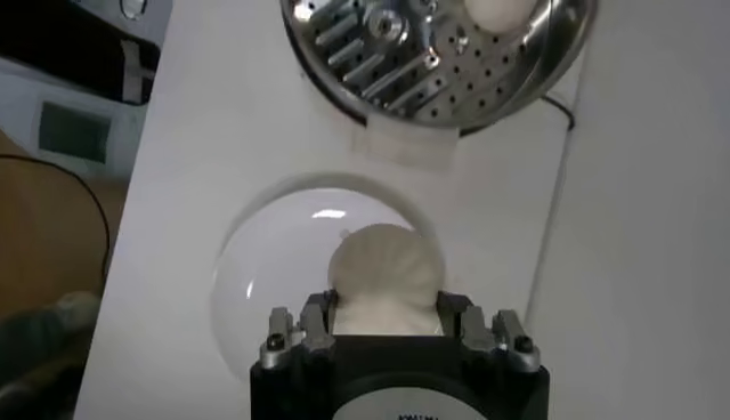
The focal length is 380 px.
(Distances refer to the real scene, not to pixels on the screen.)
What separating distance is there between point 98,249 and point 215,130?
963 mm

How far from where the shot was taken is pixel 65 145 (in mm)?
976

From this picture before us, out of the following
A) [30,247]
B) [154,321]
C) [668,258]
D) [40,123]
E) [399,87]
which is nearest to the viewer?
[399,87]

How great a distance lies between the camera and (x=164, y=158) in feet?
1.667

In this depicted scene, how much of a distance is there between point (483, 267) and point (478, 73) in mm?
277

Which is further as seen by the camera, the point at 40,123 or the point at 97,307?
the point at 97,307

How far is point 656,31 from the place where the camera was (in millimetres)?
576

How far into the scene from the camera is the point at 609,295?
56.6cm

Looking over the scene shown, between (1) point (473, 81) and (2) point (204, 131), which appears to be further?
(2) point (204, 131)

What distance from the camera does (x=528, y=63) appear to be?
15.92 inches

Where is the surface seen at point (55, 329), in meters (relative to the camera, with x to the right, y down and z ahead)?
(-0.896, 0.327, 1.069)

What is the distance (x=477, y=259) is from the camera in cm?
55.2

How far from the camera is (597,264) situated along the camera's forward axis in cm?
56.5

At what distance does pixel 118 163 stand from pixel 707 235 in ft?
4.187

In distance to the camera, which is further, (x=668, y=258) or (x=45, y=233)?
(x=45, y=233)

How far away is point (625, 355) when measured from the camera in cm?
56.8

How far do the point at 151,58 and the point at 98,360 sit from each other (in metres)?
0.791

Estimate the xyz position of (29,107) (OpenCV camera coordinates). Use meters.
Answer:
(-0.866, -0.271, 0.956)

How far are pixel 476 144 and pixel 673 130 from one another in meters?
0.316

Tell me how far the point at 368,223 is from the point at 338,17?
256 millimetres

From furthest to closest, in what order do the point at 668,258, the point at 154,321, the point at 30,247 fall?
1. the point at 30,247
2. the point at 668,258
3. the point at 154,321

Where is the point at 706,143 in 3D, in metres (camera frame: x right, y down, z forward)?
(0.525, -0.111, 0.584)

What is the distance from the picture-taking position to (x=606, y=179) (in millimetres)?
568
